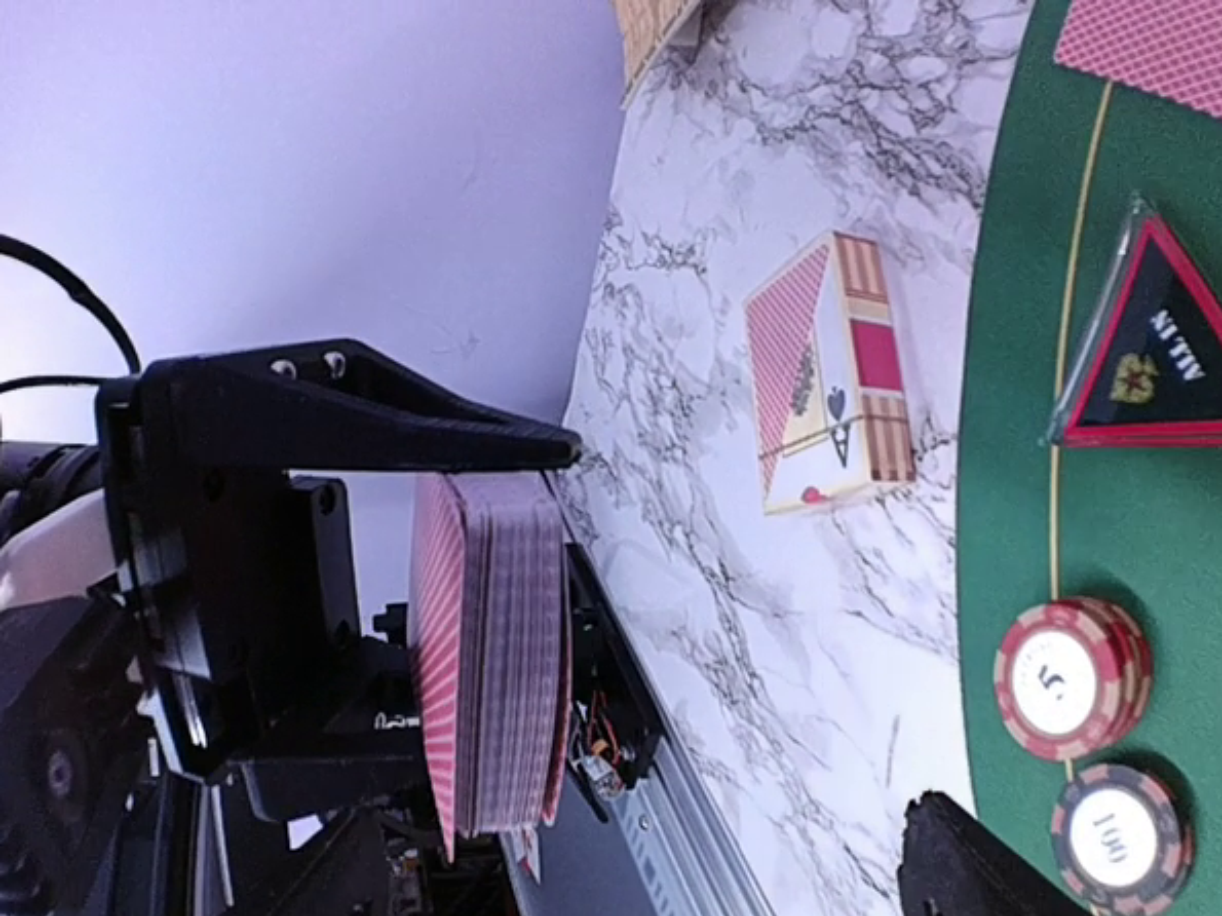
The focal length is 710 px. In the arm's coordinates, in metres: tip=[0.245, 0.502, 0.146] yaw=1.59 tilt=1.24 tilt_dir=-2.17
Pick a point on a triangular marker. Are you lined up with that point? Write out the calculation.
Triangular marker: at (1165, 374)
Going straight down, the gripper lands at: (1093, 726)
Gap right in the picture ≈ 0.023 m
Gap up in the picture ≈ 0.081 m
Picture right, in the arm's axes = (cos(yaw), sin(yaw)) = (cos(1.59), sin(1.59)) = (-0.019, 1.000)
Picture up, in the arm's axes = (-sin(yaw), cos(yaw)) = (-1.000, -0.019)
Move = gap right × picture right + gap up × picture up = 0.023 × (-0.019, 1.000) + 0.081 × (-1.000, -0.019) = (-0.081, 0.021) m
New position = tip + move = (0.245, 0.502) + (-0.081, 0.021) = (0.164, 0.523) m
Distance to move = √((-0.081)² + 0.021²) = 0.084 m
Lined up (within 0.02 m)? 0.084 ≥ 0.02, so no
